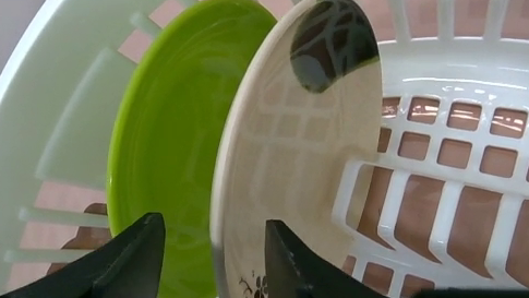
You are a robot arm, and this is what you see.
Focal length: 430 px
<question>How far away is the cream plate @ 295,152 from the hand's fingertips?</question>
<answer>Roughly 5.5 cm.</answer>
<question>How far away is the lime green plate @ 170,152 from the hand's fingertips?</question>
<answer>Roughly 4.4 cm.</answer>
